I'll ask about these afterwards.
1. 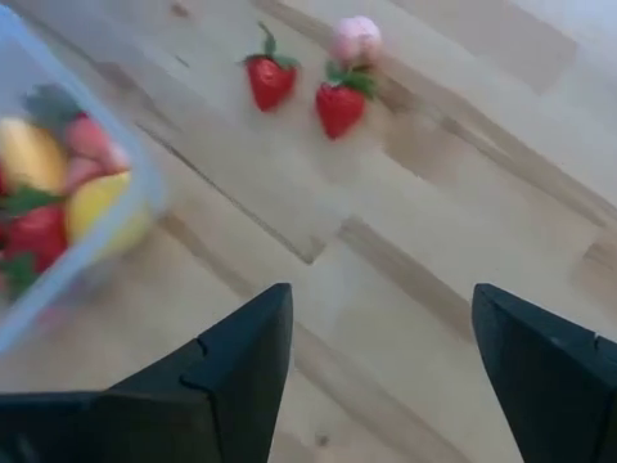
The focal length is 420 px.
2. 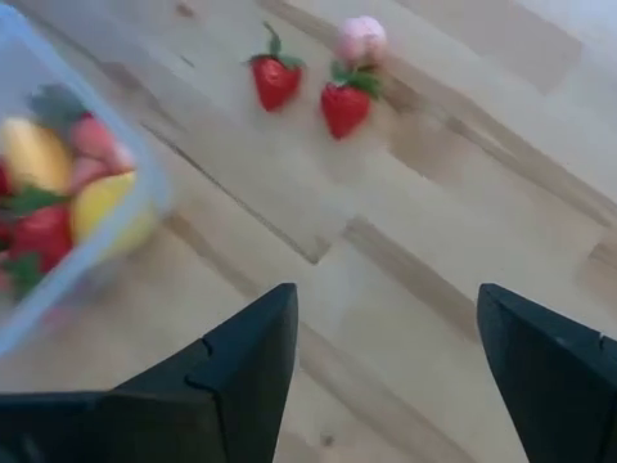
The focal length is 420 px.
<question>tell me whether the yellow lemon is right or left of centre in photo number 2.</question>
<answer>left</answer>
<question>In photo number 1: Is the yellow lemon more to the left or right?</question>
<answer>left</answer>
